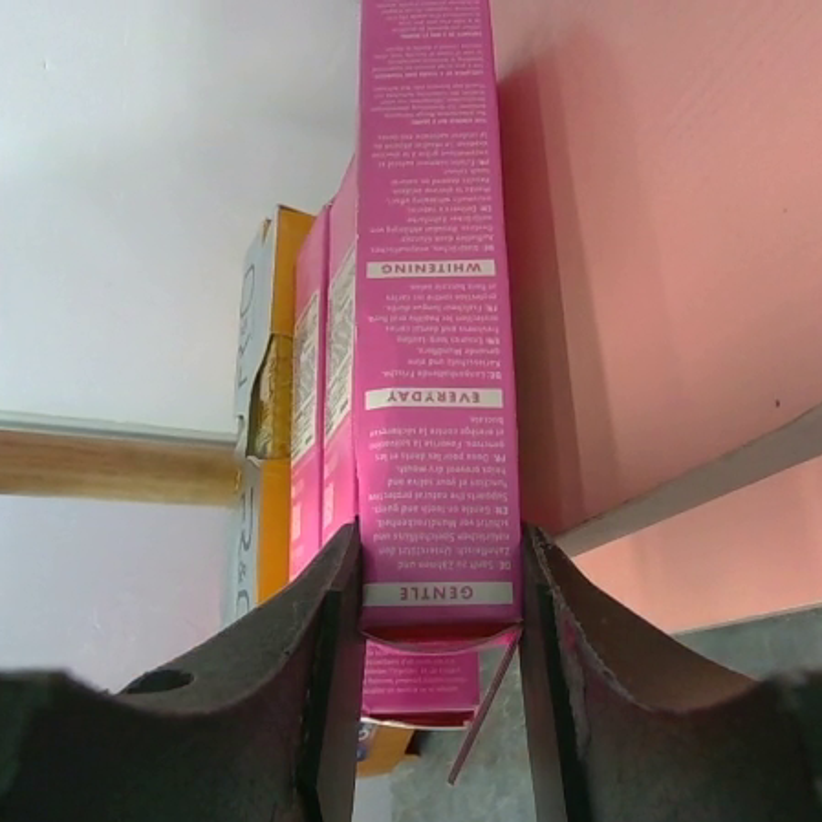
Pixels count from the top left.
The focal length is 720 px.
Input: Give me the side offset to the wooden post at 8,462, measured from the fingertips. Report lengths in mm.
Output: 190 left
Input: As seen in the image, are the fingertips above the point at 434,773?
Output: yes
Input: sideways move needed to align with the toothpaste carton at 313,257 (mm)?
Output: 46 left
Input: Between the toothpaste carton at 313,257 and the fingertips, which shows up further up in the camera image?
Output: the toothpaste carton at 313,257
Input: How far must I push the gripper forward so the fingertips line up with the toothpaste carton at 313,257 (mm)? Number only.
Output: 128
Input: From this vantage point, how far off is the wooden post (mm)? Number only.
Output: 307
